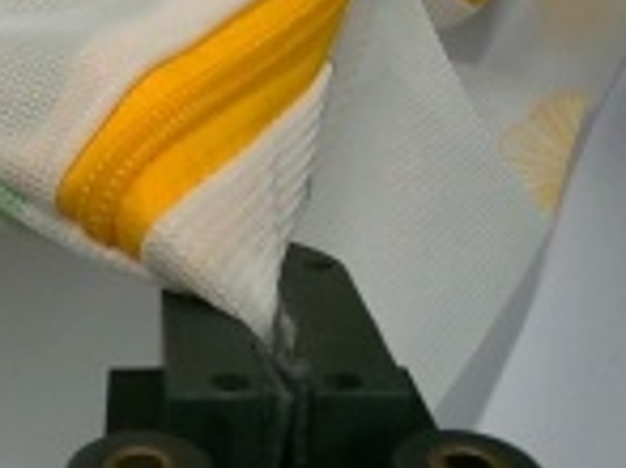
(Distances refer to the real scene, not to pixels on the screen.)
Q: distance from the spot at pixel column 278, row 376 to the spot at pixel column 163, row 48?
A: It comes to 1.5 in.
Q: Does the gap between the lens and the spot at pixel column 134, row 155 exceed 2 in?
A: Yes.
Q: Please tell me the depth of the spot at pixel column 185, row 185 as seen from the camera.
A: That's 3.8 in.
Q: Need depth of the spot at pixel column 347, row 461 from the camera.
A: Its depth is about 3.2 in.
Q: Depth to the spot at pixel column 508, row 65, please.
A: About 12.6 in from the camera.
